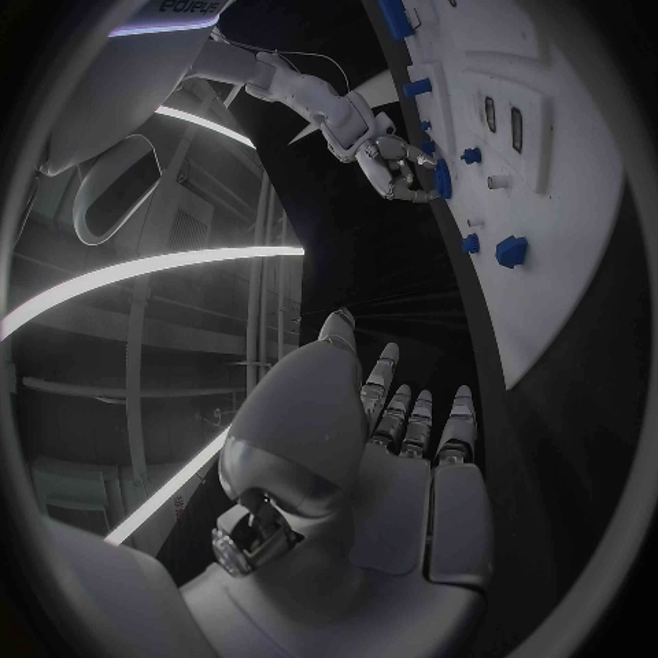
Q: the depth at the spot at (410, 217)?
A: Depth: 119.3 centimeters.
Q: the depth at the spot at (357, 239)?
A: Depth: 142.7 centimeters.
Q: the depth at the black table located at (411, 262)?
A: Depth: 112.5 centimeters.
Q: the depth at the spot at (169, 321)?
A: Depth: 168.8 centimeters.
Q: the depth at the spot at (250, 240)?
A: Depth: 282.0 centimeters.
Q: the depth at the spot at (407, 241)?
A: Depth: 117.3 centimeters.
